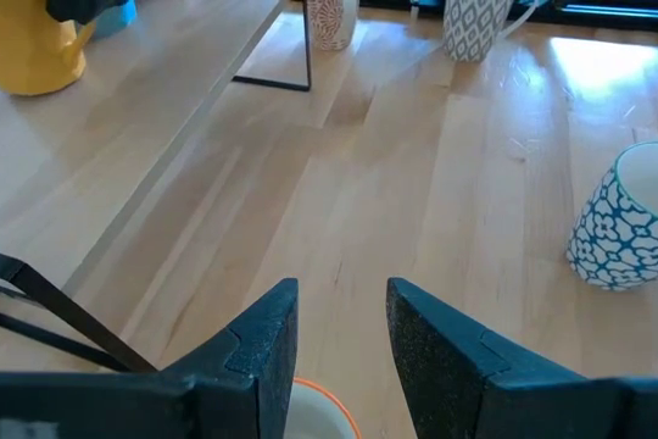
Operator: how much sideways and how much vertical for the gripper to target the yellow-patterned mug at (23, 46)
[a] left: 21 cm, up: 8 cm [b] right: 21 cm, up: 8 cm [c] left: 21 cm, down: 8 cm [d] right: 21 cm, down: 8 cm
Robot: a
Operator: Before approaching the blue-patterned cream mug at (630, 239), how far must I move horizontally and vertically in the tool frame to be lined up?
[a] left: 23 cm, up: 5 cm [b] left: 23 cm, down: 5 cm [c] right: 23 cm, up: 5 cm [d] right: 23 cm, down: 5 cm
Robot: d
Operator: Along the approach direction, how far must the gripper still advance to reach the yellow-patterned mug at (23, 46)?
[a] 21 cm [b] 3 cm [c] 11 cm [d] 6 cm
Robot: a
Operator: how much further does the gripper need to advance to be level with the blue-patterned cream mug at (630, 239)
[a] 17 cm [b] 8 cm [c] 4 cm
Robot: a
